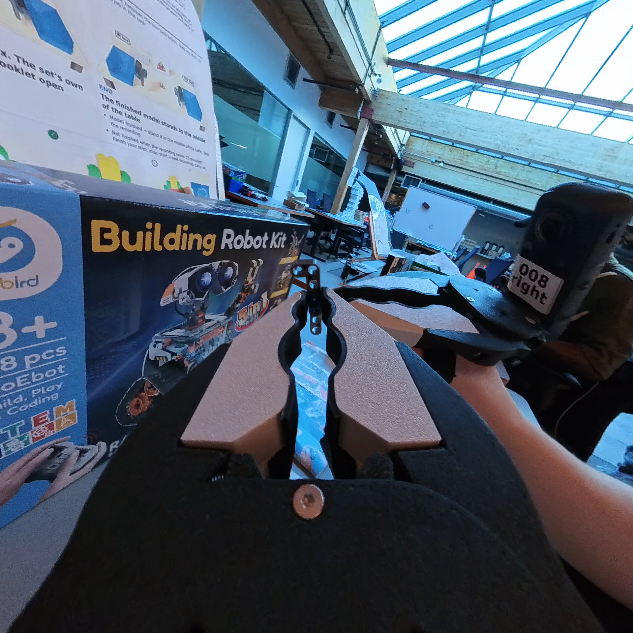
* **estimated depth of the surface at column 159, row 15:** 26.8 cm
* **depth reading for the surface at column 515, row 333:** 17.0 cm
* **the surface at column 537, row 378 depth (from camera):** 108.7 cm
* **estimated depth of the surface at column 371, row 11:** 408.7 cm
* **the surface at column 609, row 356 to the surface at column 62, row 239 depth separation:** 74.6 cm
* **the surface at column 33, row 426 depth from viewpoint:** 16.4 cm
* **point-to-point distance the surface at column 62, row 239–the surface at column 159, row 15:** 29.9 cm
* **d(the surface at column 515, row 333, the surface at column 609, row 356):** 111.0 cm
